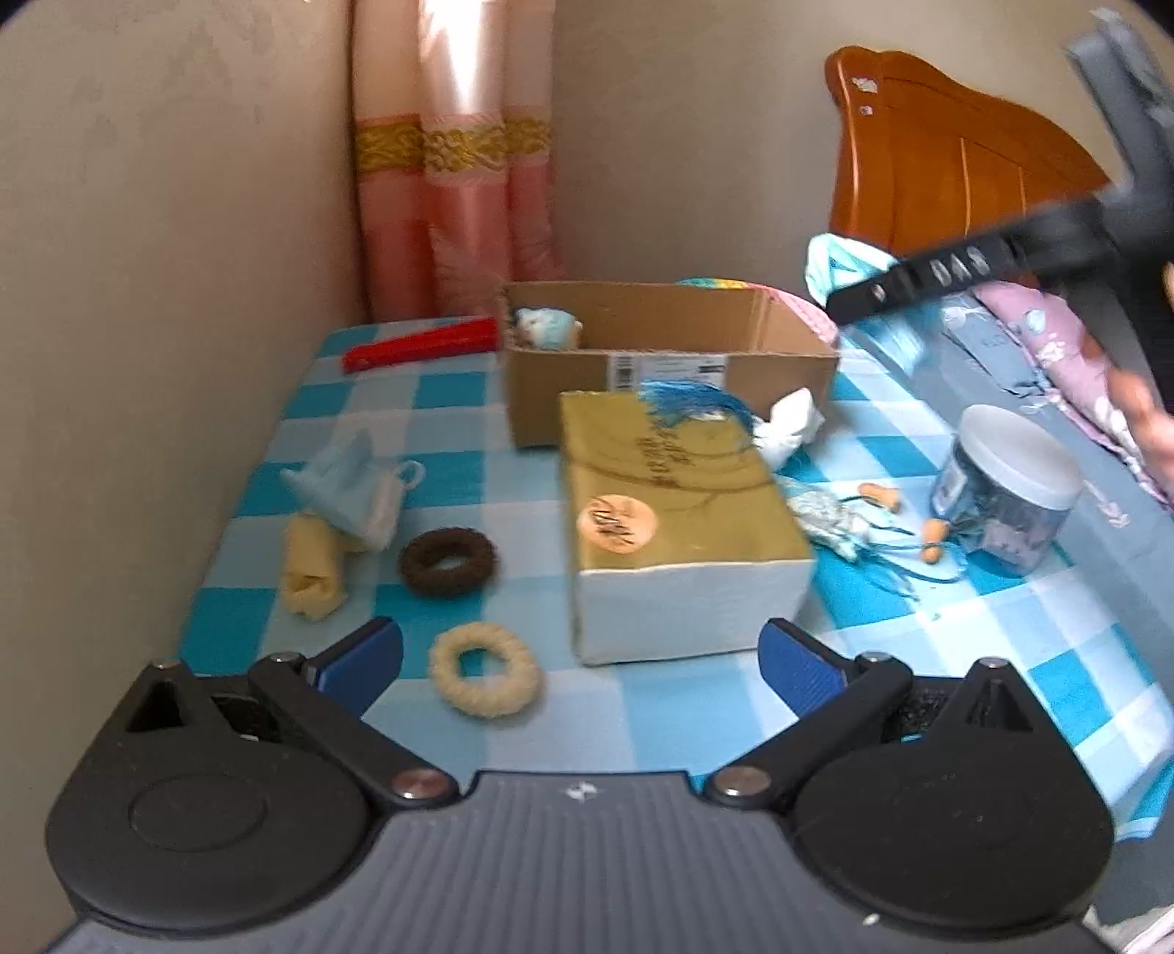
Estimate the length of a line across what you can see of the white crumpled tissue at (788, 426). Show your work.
Real size ~ 3.3 cm
Edges: (770, 406), (804, 445)
Size in pixels = sqrt((804 - 770)**2 + (445 - 406)**2) = 52 px
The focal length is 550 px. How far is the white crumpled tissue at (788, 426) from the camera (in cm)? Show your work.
Depth = focal length * real size / size in pixels = 550 * 3.3 / 52 = 34.9 cm
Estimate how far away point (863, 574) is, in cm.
27.2
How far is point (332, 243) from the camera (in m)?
0.493
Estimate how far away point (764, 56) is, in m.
0.859
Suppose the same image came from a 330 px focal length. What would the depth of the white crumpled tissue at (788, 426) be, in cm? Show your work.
Depth = focal length * real size / size in pixels = 330 * 3.3 / 52 = 20.9 cm
